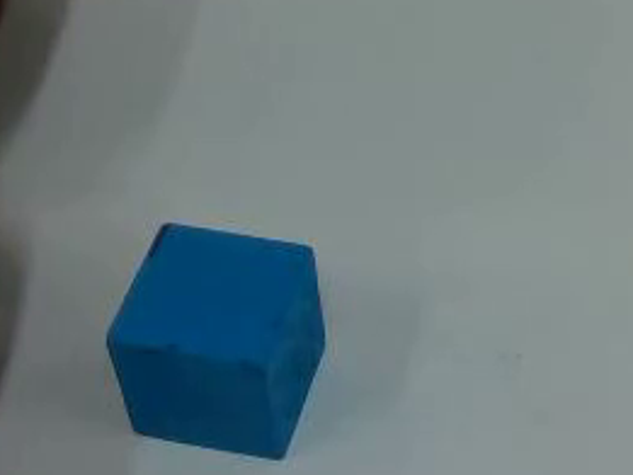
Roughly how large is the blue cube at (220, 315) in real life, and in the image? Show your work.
Actual size ≈ 6.8 cm
Endpoints: (196, 445), (235, 235)
Apparent size = √((235 - 196)² + (445 - 235)²) = 214 px
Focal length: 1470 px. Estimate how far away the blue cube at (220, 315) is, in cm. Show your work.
Depth = focal length × actual size / apparent size = 1470 × 6.8 / 214 = 46.7 cm
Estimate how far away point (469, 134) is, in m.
0.562
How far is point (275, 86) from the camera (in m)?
0.580
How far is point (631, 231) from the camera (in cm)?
52.9
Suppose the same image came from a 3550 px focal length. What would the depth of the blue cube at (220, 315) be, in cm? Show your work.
Depth = focal length × actual size / apparent size = 3550 × 6.8 / 214 = 112.8 cm
